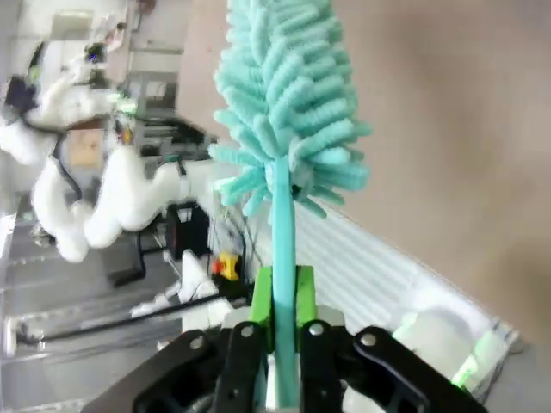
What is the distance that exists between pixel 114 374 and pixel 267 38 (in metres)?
3.483

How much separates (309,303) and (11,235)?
17.802ft

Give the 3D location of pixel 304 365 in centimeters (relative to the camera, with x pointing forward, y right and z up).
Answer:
(8.8, 0.9, -4.7)

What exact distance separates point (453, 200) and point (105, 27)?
8.986 ft

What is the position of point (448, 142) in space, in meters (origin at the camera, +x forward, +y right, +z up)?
(0.335, 0.212, 0.086)

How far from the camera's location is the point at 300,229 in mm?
792

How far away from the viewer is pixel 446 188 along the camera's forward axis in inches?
13.60

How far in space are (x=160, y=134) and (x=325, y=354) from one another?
2.614m

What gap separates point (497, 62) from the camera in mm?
260

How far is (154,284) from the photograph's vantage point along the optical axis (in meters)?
3.900

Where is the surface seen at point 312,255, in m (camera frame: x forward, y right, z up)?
(0.770, 0.091, -0.110)

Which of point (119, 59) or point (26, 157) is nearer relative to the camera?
point (26, 157)

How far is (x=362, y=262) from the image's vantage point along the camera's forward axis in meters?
0.644

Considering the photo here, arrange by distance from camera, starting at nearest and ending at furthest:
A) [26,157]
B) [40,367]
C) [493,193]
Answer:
1. [493,193]
2. [26,157]
3. [40,367]

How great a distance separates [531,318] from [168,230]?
2473mm

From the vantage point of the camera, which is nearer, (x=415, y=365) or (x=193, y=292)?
(x=415, y=365)

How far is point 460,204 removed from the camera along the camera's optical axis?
1.094ft

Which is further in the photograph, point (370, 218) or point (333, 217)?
point (333, 217)

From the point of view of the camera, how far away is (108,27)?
6.429ft

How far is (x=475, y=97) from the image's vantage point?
0.963 feet

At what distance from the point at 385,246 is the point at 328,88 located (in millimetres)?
497

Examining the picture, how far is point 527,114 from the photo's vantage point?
0.246m

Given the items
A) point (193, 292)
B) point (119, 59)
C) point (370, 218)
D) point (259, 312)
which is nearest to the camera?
point (259, 312)
